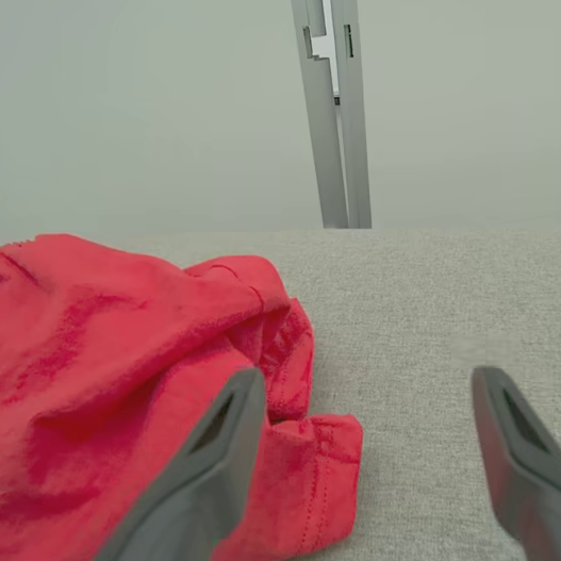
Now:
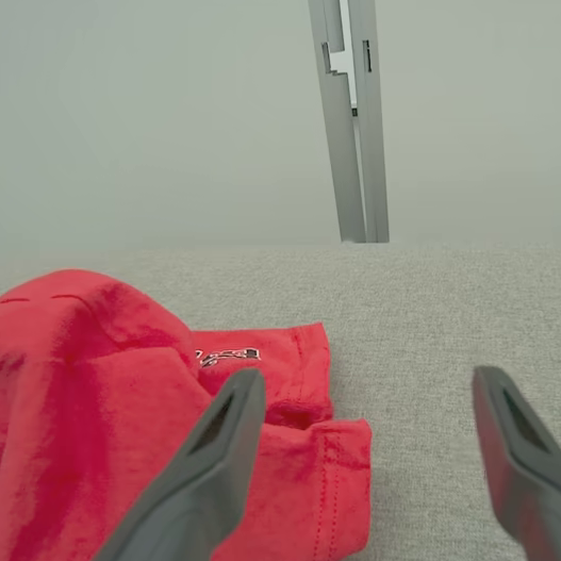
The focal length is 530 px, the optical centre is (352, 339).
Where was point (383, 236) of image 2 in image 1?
[365, 219]
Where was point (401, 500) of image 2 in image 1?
[370, 479]
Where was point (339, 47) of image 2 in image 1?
[320, 31]
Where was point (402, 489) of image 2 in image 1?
[372, 468]
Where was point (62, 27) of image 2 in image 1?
[38, 7]
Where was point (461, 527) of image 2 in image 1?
[428, 504]
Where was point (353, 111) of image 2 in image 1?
[336, 99]
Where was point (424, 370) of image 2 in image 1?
[397, 353]
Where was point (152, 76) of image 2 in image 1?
[131, 58]
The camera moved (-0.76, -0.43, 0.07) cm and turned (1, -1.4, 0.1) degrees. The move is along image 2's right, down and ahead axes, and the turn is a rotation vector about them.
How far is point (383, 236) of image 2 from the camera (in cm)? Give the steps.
Same point in image 1: (365, 219)
Lens distortion: small
Corrected for the turn = (365, 219) rotated by (-1, 1.4, -0.1) degrees = (378, 229)
Parallax in y = 229 - 236 = -7 px, too small to triangulate
Depth ≈ 77.9 cm
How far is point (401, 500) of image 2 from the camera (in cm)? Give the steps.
Same point in image 1: (370, 479)
Lens distortion: small
Corrected for the turn = (370, 479) rotated by (-1, 1.4, -0.1) degrees = (383, 489)
Parallax in x = 383 - 401 = -18 px
Pixels from centre = 383 - 352 = 31 px
Depth = (focal length * move right - pixels from centre * move ahead) / parallax = (530 * (-0.76) - 31 * 0.07) / (-18) = (-402.8 - 2.17) / (-18) = -404.97 / (-18) = 22.5 cm
